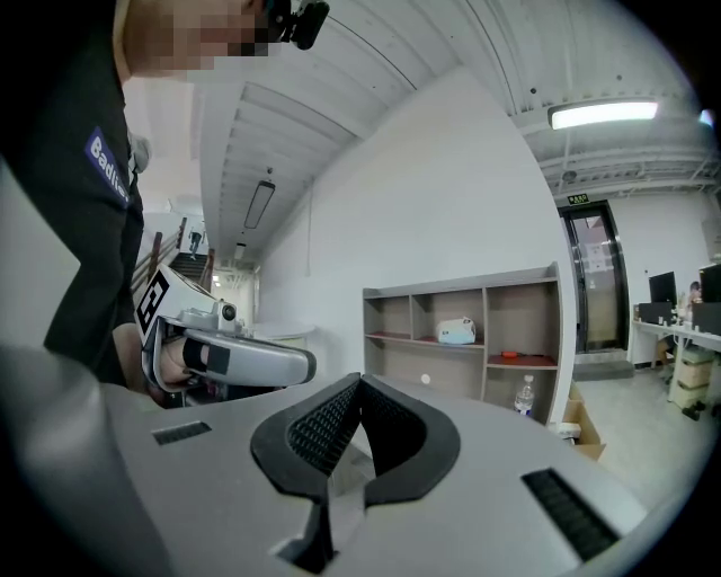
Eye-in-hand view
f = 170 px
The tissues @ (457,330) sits 57.7 cm from the camera.
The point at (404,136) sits 96.6 cm from the camera.
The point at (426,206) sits 84.8 cm from the camera.
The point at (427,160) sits 84.1 cm from the camera.
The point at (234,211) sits 251.3 cm from the camera.
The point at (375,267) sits 110.6 cm from the camera.
